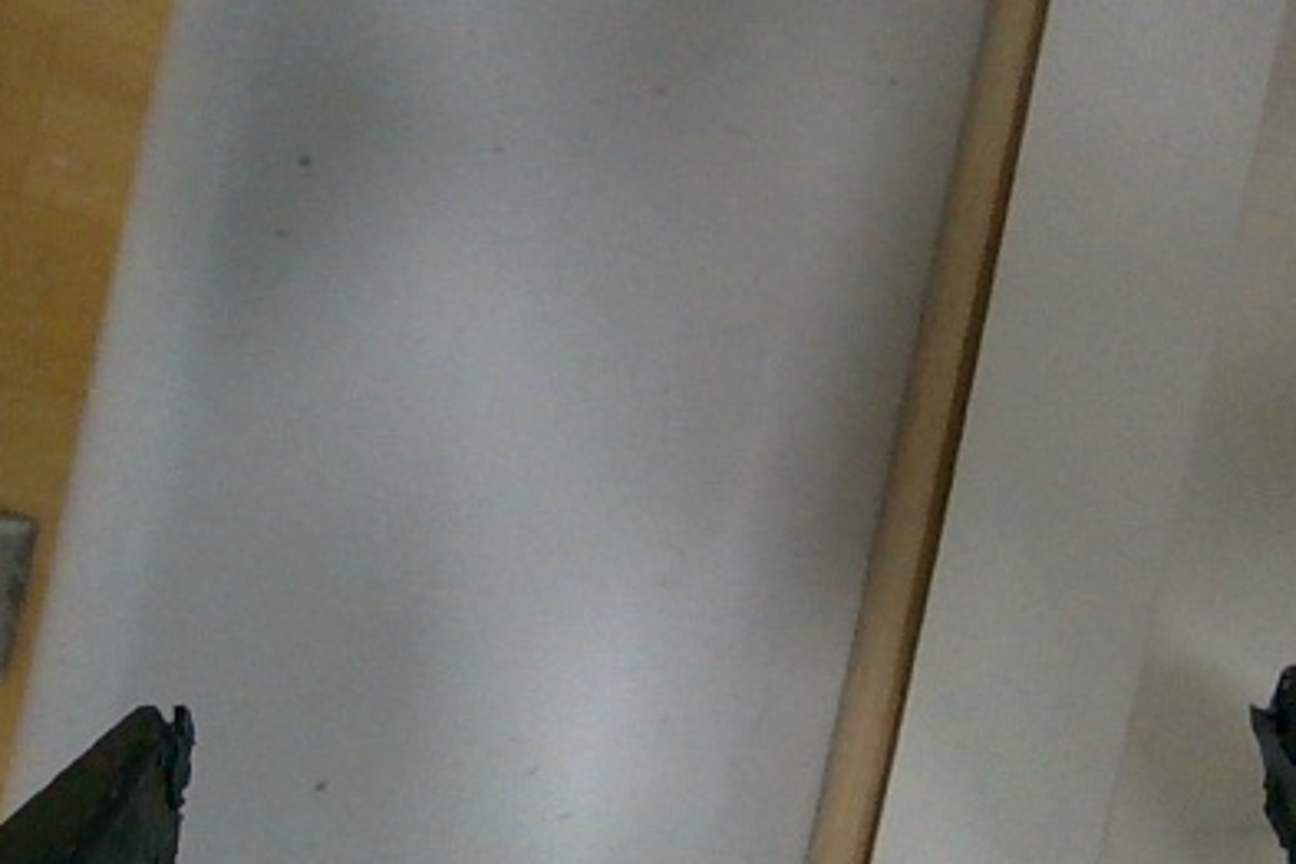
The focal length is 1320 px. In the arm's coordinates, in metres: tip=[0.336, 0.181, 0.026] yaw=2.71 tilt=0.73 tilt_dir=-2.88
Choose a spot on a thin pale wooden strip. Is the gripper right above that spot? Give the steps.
Thin pale wooden strip: at (938, 440)
Spot straight below the gripper: (159, 502)
Error right in the image: about 0.155 m
Error up in the image: about 0.005 m
Image right, in the arm's axes = (cos(yaw), sin(yaw)) = (cos(2.71), sin(2.71)) = (-0.908, 0.418)
Image up, in the arm's axes = (-sin(yaw), cos(yaw)) = (-0.418, -0.908)
Move = error right * image right + error up * image up = 0.155 * (-0.908, 0.418) + 0.005 * (-0.418, -0.908) = (-0.143, 0.060) m
New position = tip + move = (0.336, 0.181) + (-0.143, 0.060) = (0.193, 0.241) m
Length of the move = sqrt((-0.143)^2 + 0.060^2) = 0.155 m
Lined up (within 0.02 m)? 0.155 >= 0.02, so no
